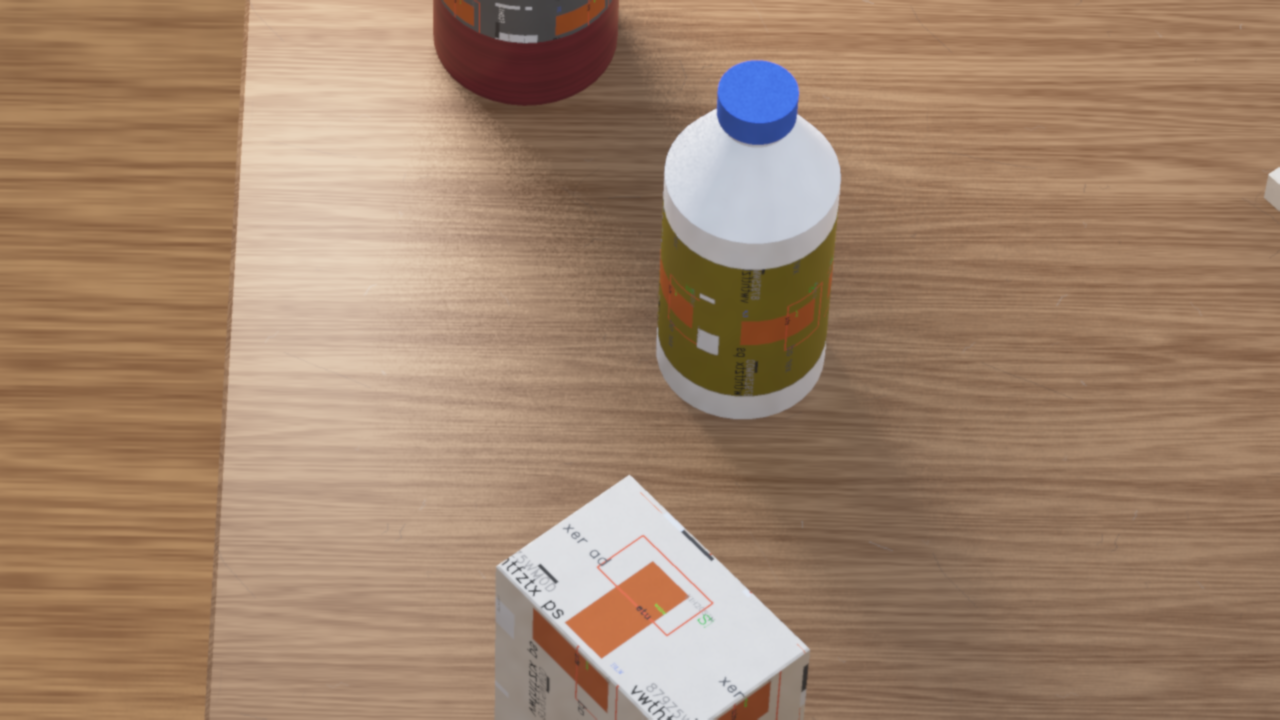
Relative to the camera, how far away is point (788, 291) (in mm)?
2014

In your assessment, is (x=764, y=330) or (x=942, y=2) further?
(x=942, y=2)

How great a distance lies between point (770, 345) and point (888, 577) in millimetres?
100

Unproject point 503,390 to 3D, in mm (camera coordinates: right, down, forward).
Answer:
(-53, 12, 2080)

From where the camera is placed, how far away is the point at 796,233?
1.987 meters

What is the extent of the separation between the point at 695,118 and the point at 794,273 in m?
0.174

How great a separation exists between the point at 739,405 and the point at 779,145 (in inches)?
5.35

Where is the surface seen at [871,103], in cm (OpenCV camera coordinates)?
(9.5, -10.5, 217.1)

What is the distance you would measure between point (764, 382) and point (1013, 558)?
11.8 centimetres

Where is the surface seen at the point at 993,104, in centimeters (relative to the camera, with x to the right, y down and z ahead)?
(14.4, -10.4, 217.2)

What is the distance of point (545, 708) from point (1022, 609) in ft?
0.808

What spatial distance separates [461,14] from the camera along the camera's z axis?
7.003ft

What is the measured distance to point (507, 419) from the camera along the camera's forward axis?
207.1cm

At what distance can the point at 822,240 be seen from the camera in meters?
2.005

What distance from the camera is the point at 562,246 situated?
212.3cm

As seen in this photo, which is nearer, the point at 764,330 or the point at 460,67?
the point at 764,330

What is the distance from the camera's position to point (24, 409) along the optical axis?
2891 millimetres

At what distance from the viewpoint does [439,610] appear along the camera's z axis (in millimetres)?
2017

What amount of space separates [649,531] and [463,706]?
18.7 centimetres

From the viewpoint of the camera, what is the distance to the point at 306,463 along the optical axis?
2056 millimetres

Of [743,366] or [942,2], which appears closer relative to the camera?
[743,366]
